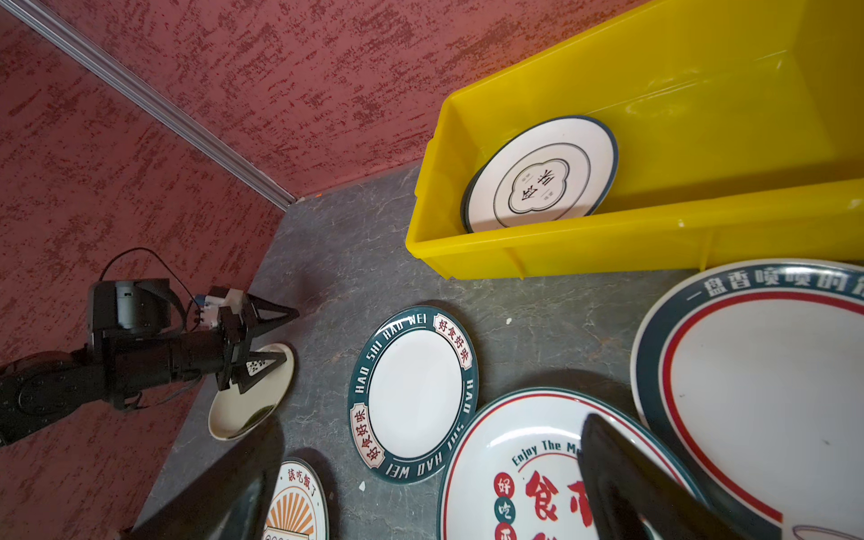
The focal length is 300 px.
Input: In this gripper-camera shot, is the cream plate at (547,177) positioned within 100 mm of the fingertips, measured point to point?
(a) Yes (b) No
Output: (b) No
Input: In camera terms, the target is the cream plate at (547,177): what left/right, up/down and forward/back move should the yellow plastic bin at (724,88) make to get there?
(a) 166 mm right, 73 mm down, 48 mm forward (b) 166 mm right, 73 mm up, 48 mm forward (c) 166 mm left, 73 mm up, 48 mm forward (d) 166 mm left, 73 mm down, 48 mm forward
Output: (d) 166 mm left, 73 mm down, 48 mm forward
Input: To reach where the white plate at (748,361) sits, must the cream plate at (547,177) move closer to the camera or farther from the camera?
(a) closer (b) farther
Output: (a) closer
